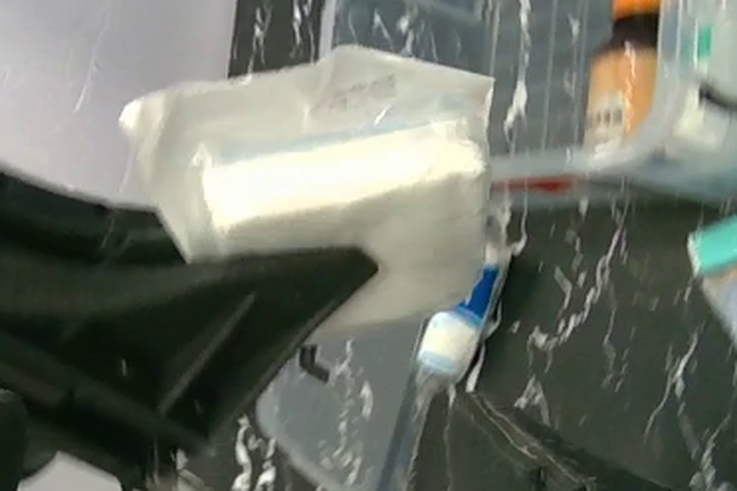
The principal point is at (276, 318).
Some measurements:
Taking the camera as the origin, where is the printed white pack? Express it as x, y, z in centimeters along x forward, y left, z up.
Answer: (20.2, -2.1, 4.4)
